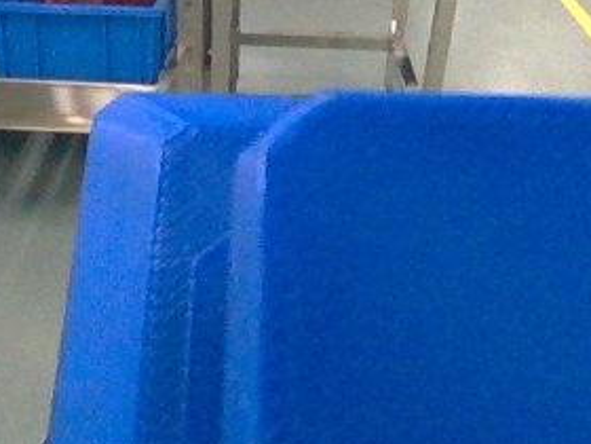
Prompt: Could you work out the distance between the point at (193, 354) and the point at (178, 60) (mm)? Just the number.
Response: 1753

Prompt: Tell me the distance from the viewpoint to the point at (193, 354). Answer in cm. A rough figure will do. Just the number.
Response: 7

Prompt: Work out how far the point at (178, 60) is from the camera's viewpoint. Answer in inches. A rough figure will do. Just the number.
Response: 70

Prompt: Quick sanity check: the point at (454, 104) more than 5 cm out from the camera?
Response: yep

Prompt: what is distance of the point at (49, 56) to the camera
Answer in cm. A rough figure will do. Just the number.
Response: 165

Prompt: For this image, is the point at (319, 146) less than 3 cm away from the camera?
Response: nope

